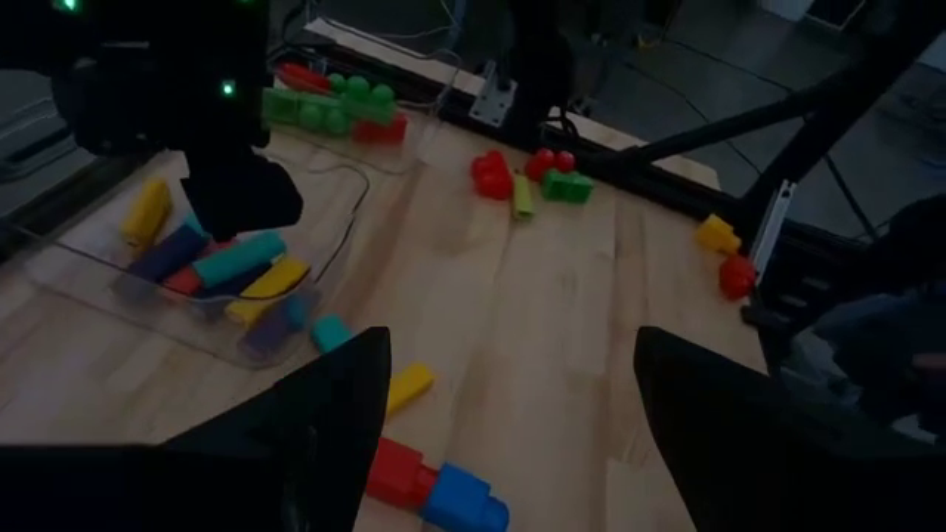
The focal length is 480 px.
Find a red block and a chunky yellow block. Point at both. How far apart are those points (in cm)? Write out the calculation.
Red block: at (491, 175), depth ~ 61.2 cm
Chunky yellow block: at (145, 219), depth ~ 42.1 cm
Gap across the image ~ 32.2 cm
Depth gap = 61.2 - 42.1 = 19.1 cm
Total distance = sqrt(gap across the image**2 + depth gap**2) = sqrt(32.2**2 + 19.1**2) = 37.4 cm
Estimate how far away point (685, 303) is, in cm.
58.7
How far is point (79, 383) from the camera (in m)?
0.338
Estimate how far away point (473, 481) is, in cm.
33.9
